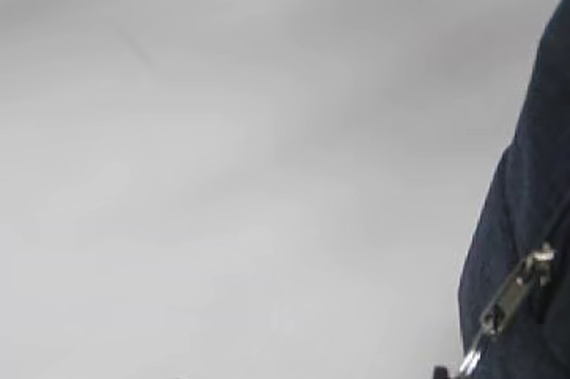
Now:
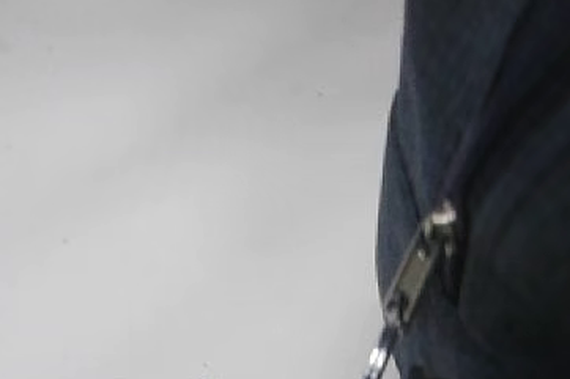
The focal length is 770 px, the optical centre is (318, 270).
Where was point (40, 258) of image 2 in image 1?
[164, 246]
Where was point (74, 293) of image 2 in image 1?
[192, 279]
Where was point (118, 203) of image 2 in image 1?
[234, 207]
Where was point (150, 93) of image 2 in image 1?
[268, 113]
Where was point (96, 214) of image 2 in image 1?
[215, 214]
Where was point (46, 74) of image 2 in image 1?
[179, 87]
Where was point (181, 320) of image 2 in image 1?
[281, 313]
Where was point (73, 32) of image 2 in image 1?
[205, 51]
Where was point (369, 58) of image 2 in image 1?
[465, 103]
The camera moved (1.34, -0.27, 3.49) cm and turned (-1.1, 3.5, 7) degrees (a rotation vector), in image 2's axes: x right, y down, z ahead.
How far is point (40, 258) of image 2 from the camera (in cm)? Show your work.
Match in image 1: (164, 246)
Lens distortion: small
With the camera's turn undone = (164, 246) rotated by (1.1, -3.5, -7) degrees = (112, 253)
Parallax in x = 112 − 40 = 72 px
Pixels from centre = 112 − 318 = -206 px
Depth = (focal length × move right − pixels from centre × move ahead) / parallax = (770 × 1.34 − (-206) × 3.49) / 72 = (1031.8 − (-718.94)) / 72 = 1750.74 / 72 = 24.3 cm
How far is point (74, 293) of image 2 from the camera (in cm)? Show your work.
Match in image 1: (192, 279)
Lens distortion: small
With the camera's turn undone = (192, 279) rotated by (1.1, -3.5, -7) degrees = (144, 283)
Parallax in x = 144 − 74 = 70 px
Pixels from centre = 144 − 318 = -174 px
Depth = (focal length × move right − pixels from centre × move ahead) / parallax = (770 × 1.34 − (-174) × 3.49) / 70 = (1031.8 − (-607.26)) / 70 = 1639.06 / 70 = 23.4 cm
